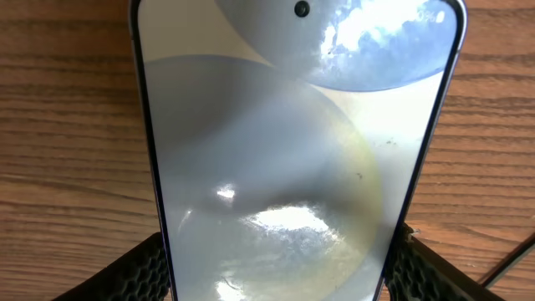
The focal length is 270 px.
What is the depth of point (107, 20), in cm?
9.9
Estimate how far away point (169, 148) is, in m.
0.074
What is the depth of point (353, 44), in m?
0.063
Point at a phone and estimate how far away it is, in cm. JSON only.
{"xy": [294, 87], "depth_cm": 6.8}
